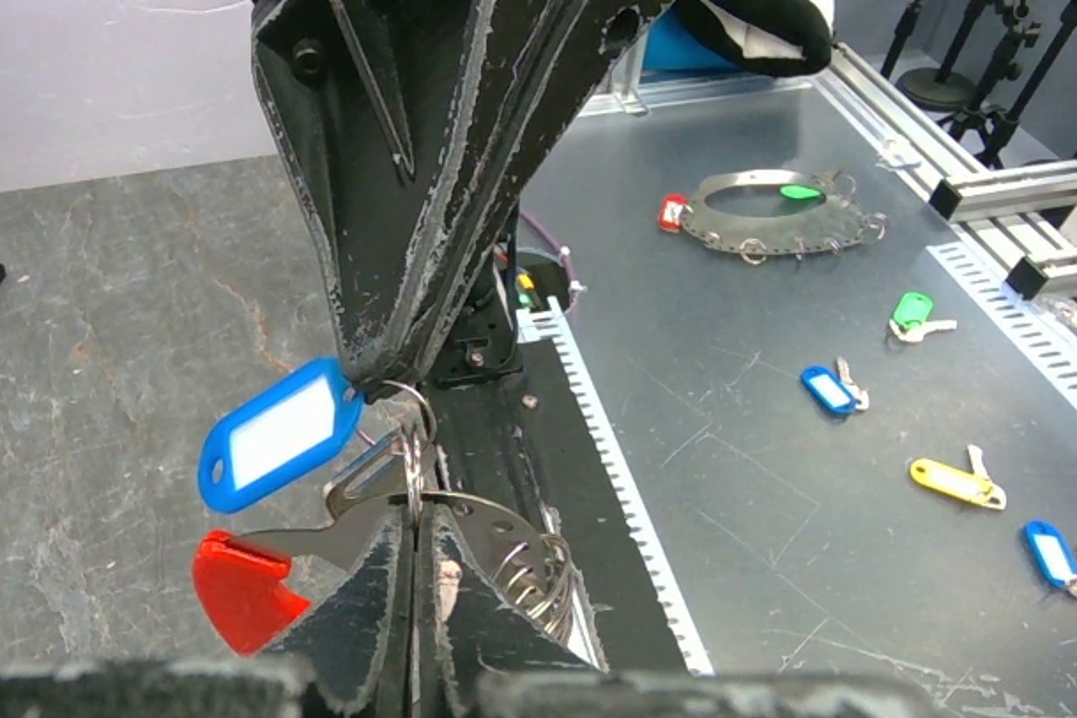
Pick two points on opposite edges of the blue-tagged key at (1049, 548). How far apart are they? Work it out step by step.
Real size ~ 4.4 cm
Opposite edges: (1037, 521), (1066, 585)
Size in the image = sqrt((1066 - 1037)**2 + (585 - 521)**2) = 70 px
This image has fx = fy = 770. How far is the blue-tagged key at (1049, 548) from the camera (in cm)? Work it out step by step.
Distance = focal length * real size / size in the image = 770 * 4.4 / 70 = 48.4 cm
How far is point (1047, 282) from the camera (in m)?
0.615
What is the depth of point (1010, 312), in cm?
61.8
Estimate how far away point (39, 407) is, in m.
0.593
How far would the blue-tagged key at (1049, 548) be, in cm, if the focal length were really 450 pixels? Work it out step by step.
Distance = focal length * real size / size in the image = 450 * 4.4 / 70 = 28.3 cm
